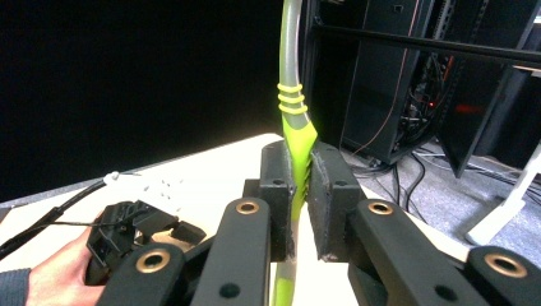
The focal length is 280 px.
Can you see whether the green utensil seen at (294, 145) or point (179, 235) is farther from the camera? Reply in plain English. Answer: It would be point (179, 235).
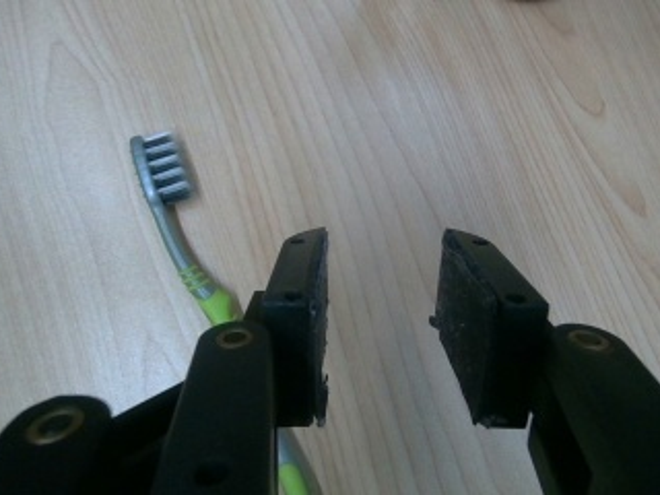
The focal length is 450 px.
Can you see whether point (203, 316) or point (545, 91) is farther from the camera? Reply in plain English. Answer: It would be point (545, 91).
